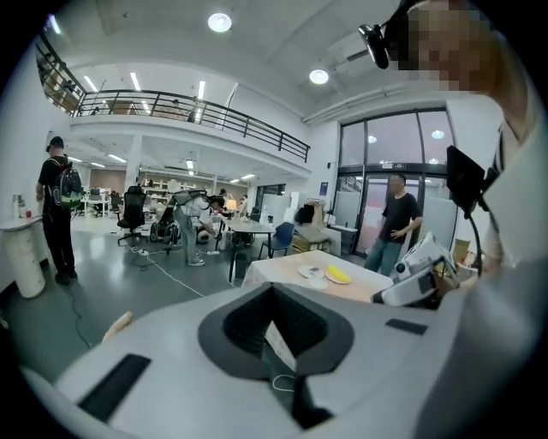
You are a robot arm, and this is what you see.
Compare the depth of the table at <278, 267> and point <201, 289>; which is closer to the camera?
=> That's the table at <278, 267>.
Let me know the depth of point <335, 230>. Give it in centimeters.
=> Looks like 364.4 cm.
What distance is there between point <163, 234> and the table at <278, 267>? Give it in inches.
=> Somewhere around 110.1 in.
